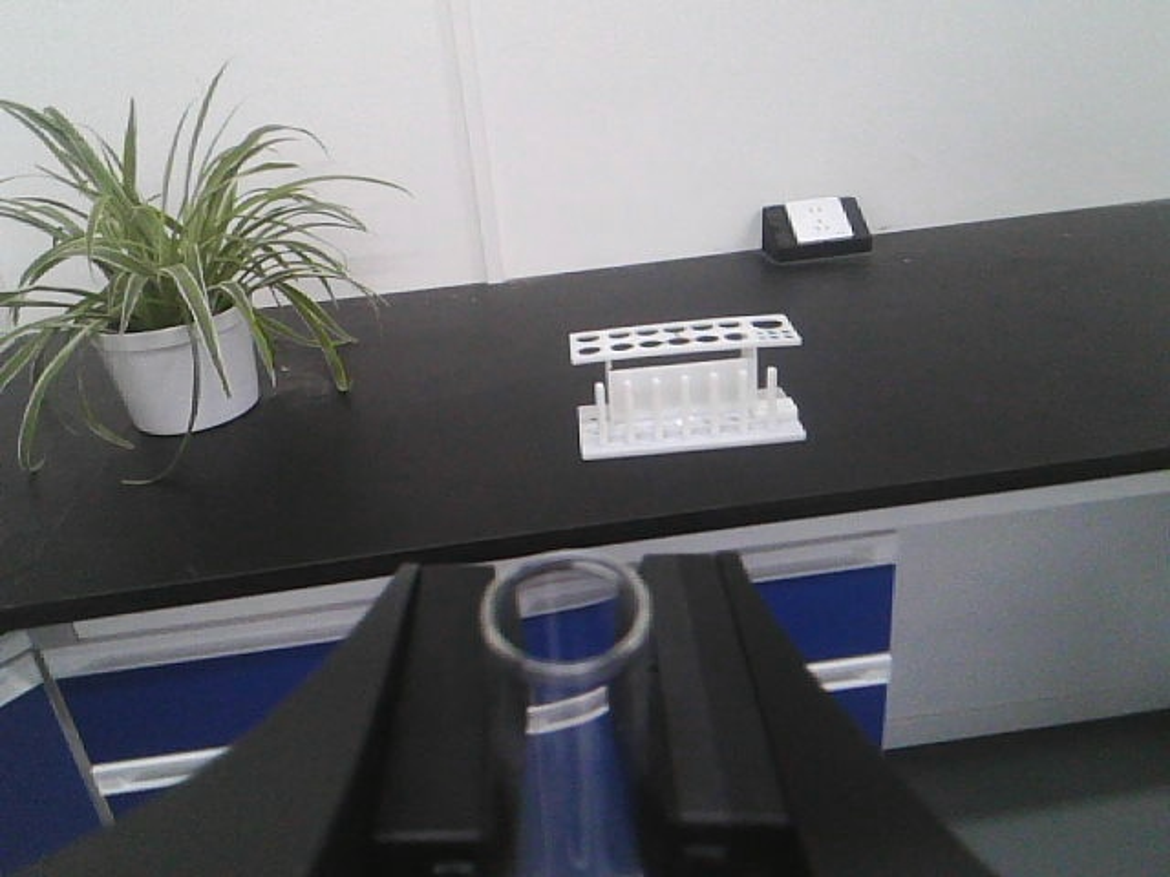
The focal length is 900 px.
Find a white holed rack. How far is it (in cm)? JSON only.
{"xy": [701, 401], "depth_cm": 88.6}
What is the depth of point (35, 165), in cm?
126.8
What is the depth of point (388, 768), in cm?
8.2
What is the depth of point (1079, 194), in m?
1.452
